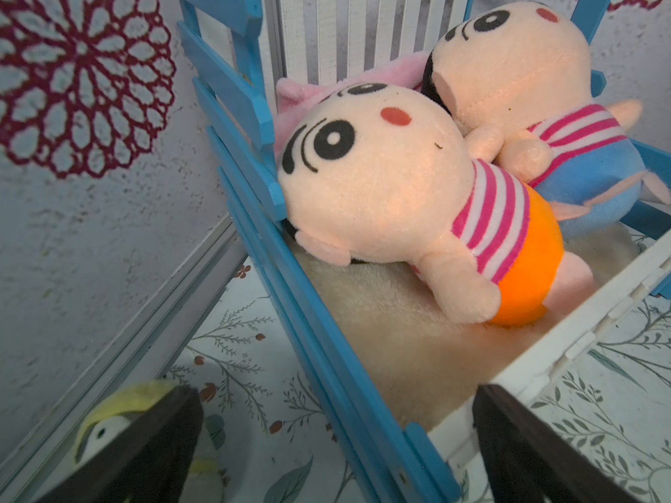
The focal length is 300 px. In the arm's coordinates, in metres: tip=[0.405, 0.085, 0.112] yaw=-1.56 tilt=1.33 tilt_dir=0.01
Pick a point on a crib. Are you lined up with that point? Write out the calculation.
Crib: at (243, 2)
Spot straight below the gripper: (343, 487)
Gap right in the image ≈ -0.030 m
Gap up in the image ≈ 0.068 m
Image right, in the arm's axes = (cos(yaw), sin(yaw)) = (cos(-1.56), sin(-1.56)) = (0.011, -1.000)
Image up, in the arm's axes = (-sin(yaw), cos(yaw)) = (1.000, 0.011)
Move = gap right × image right + gap up × image up = -0.030 × (0.011, -1.000) + 0.068 × (1.000, 0.011) = (0.068, 0.031) m
Goal = tip + move = (0.405, 0.085) + (0.068, 0.031) = (0.473, 0.116) m
Length of the move = √(0.068² + 0.031²) = 0.075 m
Lined up (within 0.02 m)? 0.075 ≥ 0.02, so no
